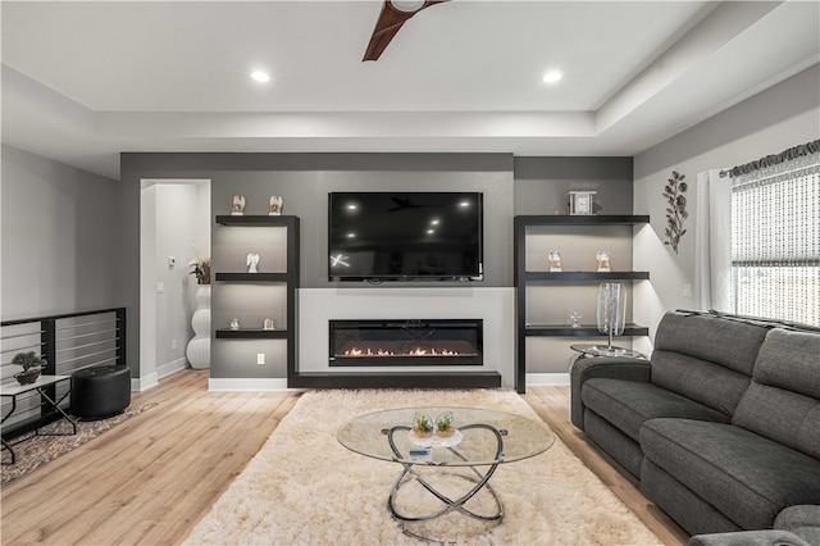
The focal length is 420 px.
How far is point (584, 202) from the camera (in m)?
4.46
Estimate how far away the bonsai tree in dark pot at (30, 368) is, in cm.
314.8
